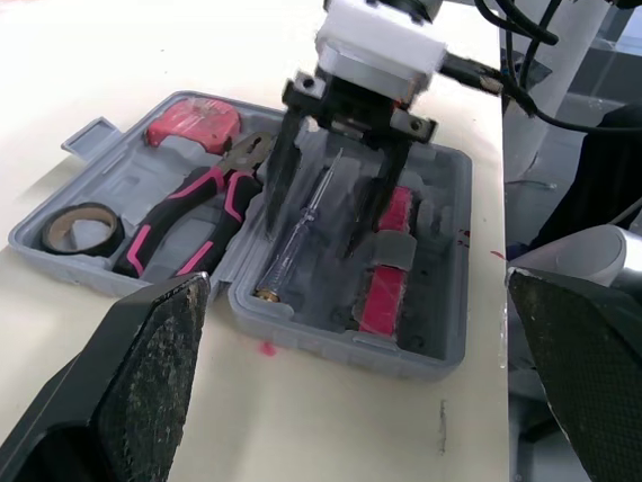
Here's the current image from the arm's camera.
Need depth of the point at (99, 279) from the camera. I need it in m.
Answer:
Approx. 0.218 m.
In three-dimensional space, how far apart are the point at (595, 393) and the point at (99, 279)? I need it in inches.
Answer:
Approx. 8.4 in.
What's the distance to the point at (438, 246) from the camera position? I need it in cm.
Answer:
Approx. 26.7 cm.
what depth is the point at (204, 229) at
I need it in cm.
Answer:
Approx. 25.5 cm.
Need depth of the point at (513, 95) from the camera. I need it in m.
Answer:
Approx. 0.199 m.
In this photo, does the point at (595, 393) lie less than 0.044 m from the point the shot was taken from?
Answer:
No.
